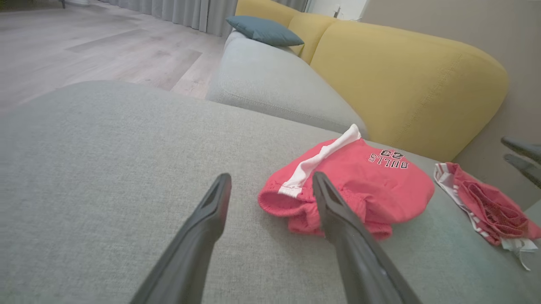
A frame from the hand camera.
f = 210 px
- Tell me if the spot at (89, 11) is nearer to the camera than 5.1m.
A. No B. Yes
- B
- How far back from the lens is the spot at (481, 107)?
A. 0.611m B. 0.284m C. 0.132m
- A
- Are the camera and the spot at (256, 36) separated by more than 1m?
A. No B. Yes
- B
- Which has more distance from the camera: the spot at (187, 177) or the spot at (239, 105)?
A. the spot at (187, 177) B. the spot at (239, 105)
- B
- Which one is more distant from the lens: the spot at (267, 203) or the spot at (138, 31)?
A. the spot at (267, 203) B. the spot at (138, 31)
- B
